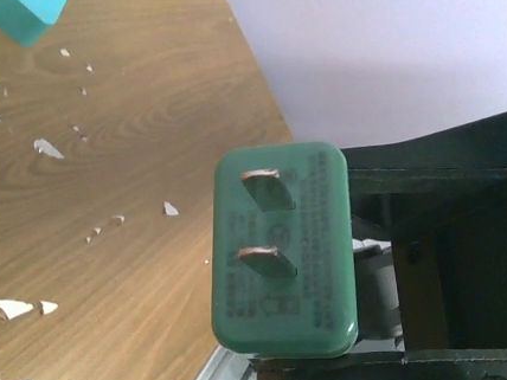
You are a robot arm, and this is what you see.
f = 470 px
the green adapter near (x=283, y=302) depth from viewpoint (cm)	8.2
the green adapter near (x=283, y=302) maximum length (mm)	40
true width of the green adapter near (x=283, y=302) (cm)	2.5
